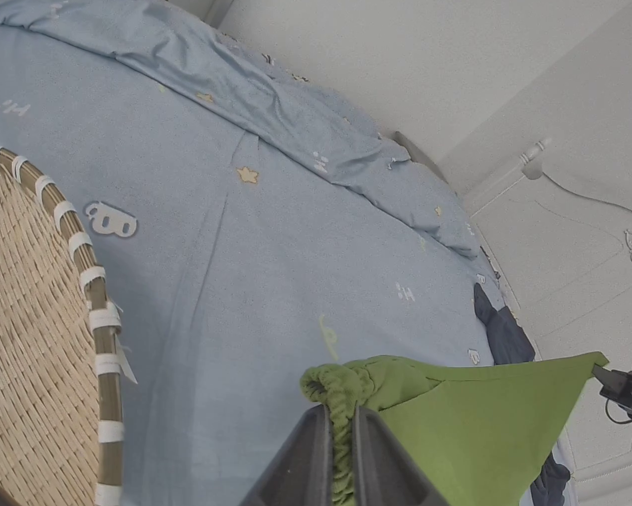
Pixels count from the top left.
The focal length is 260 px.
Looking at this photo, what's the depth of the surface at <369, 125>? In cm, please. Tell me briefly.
The surface at <369, 125> has a depth from the camera of 67.0 cm.
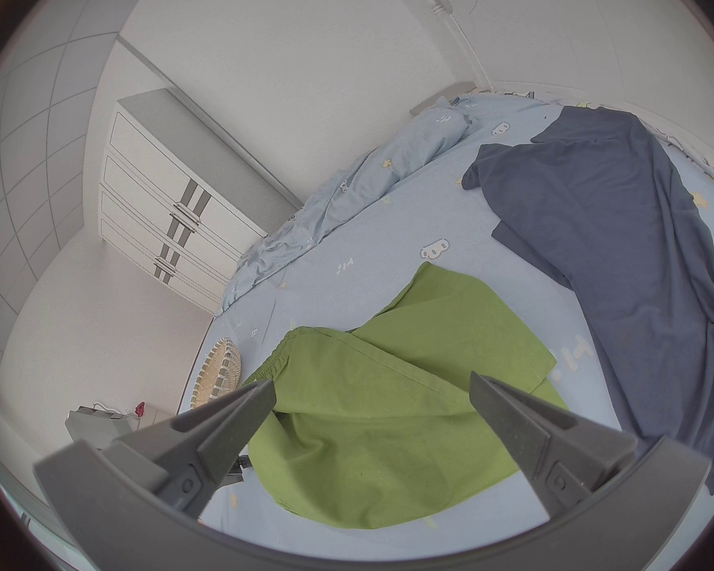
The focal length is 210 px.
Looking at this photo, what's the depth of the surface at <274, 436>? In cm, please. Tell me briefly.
The surface at <274, 436> has a depth from the camera of 25.7 cm.
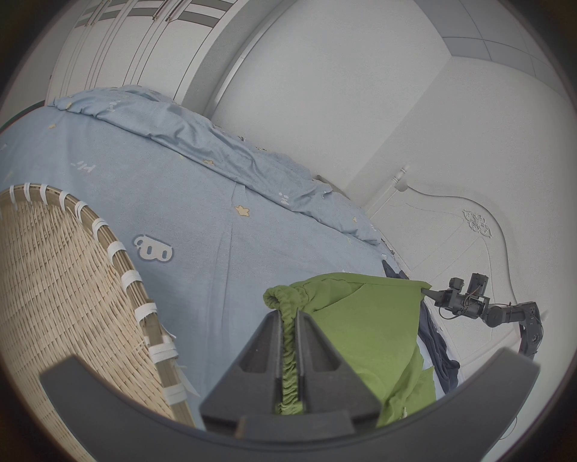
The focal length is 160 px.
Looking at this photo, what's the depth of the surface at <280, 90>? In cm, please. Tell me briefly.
The surface at <280, 90> has a depth from the camera of 100.4 cm.
